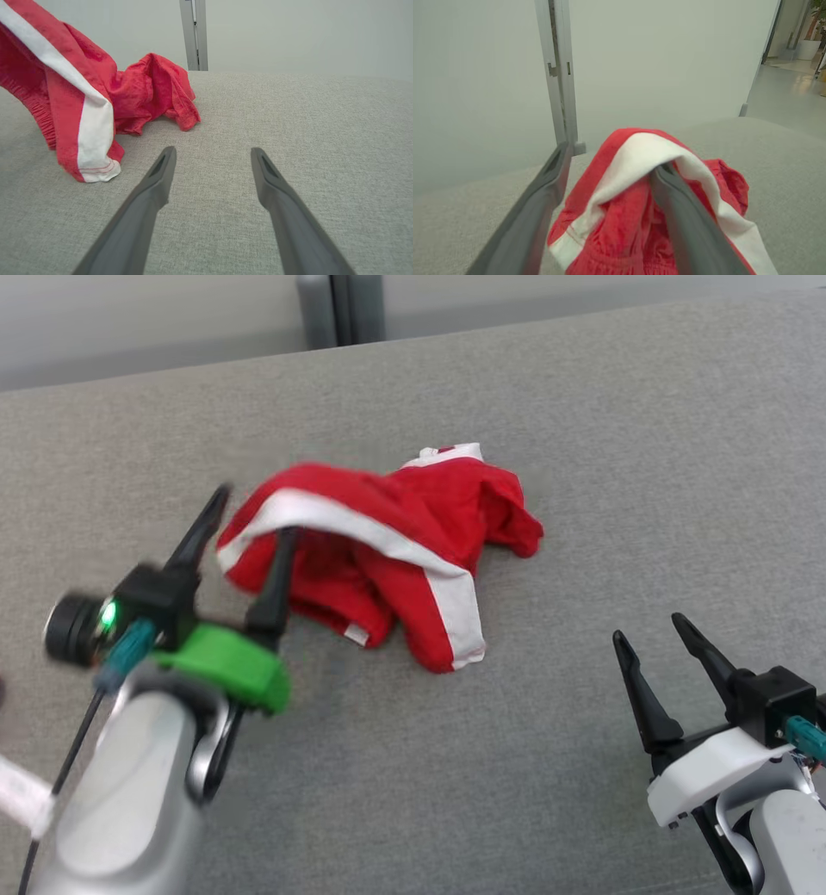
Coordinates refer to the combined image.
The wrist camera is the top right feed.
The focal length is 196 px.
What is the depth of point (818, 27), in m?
3.305
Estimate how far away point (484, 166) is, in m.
0.568
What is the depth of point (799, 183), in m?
0.300
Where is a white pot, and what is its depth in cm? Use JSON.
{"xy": [807, 49], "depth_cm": 344.5}
